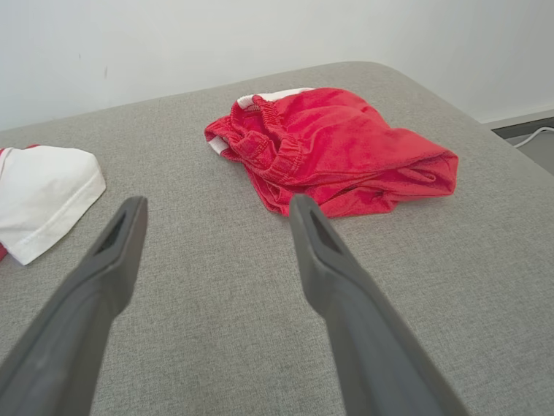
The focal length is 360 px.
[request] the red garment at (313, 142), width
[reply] roughly 7.1 in
